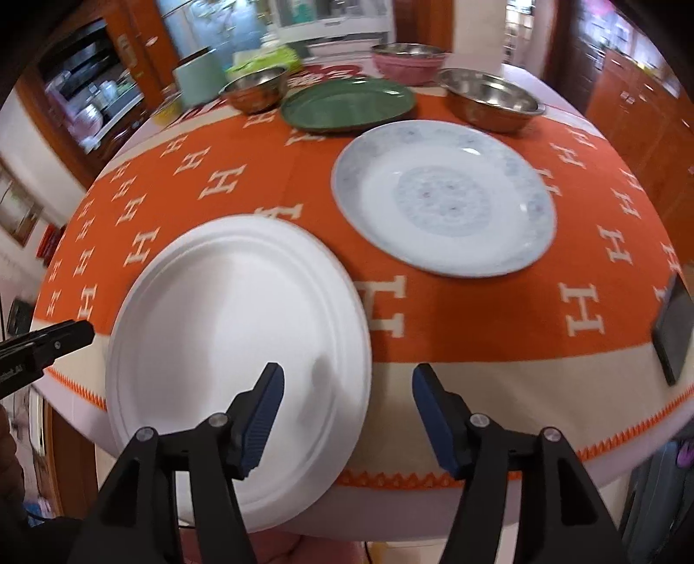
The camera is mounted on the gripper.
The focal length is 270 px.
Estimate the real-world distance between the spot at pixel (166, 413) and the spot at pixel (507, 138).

around 17.5 inches

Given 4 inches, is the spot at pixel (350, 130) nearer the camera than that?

no

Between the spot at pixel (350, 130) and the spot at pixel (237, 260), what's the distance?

around 7.1 inches

